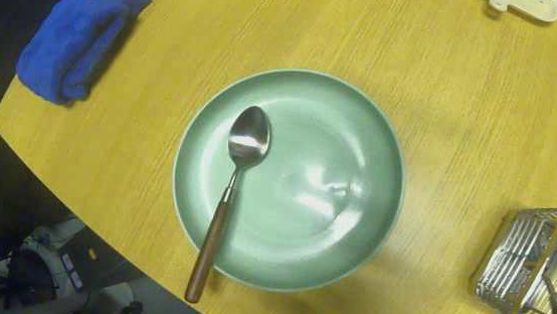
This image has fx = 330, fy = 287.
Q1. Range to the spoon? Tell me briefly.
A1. Measured from the camera, the spoon is 0.290 m away.

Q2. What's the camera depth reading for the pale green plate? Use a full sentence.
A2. Seen from the camera, the pale green plate lies at a depth of 0.283 m.

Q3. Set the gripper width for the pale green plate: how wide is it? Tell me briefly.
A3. The width of the pale green plate is 0.205 m.

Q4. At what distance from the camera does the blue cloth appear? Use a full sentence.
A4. From the lens, the blue cloth is about 0.287 m away.

